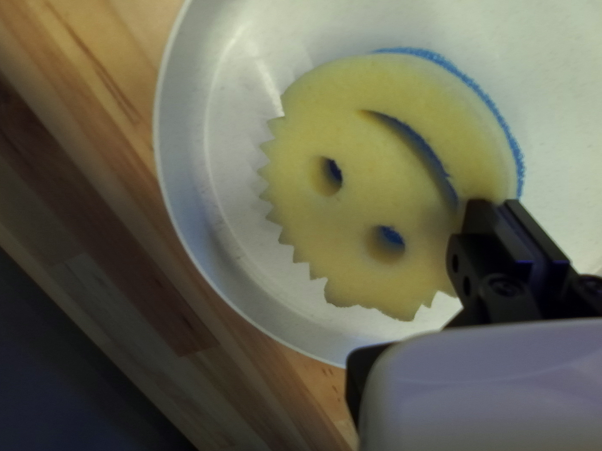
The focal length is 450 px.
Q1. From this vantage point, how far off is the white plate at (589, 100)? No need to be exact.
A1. 19 cm

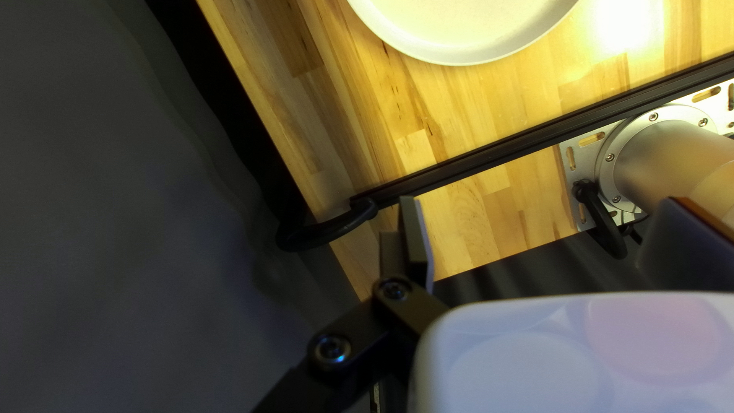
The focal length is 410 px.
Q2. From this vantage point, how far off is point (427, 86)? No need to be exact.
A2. 41 cm

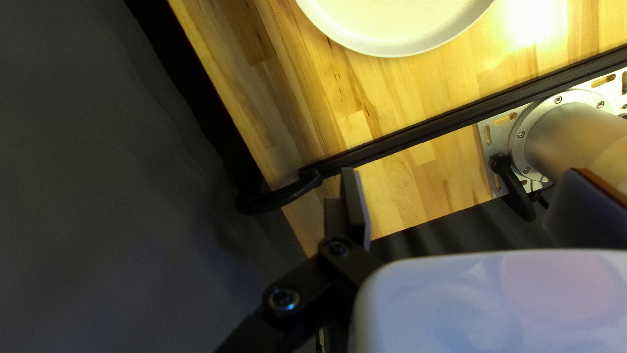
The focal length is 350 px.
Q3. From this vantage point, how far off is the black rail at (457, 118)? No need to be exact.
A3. 44 cm

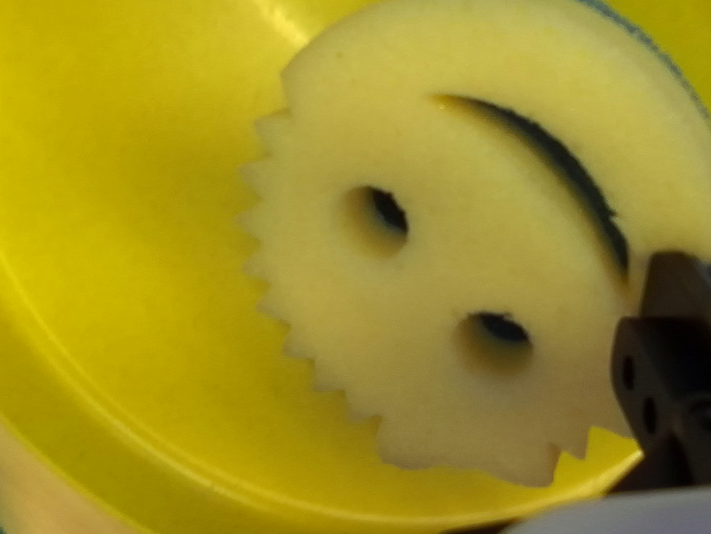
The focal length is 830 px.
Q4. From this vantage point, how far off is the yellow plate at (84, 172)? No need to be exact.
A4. 23 cm

